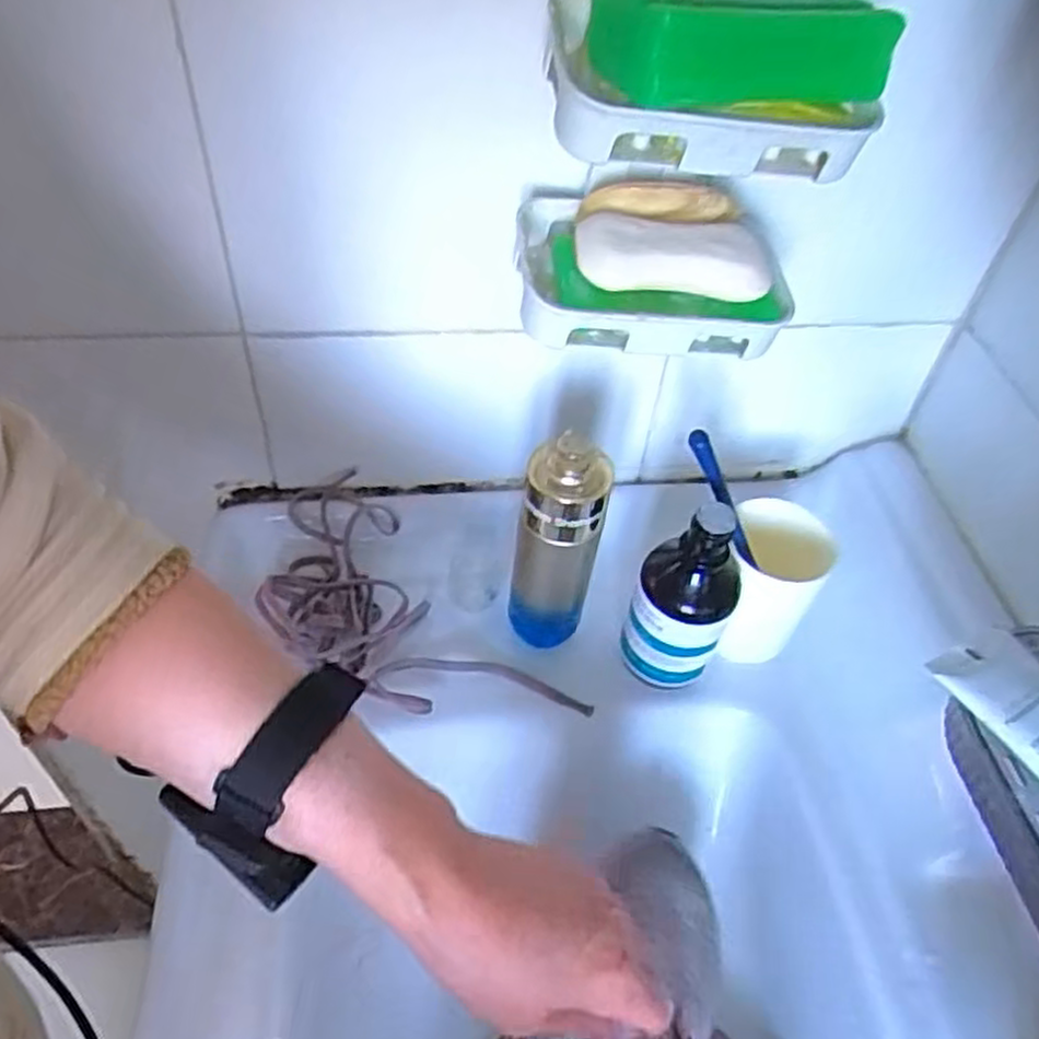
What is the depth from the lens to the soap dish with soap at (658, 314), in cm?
40.2
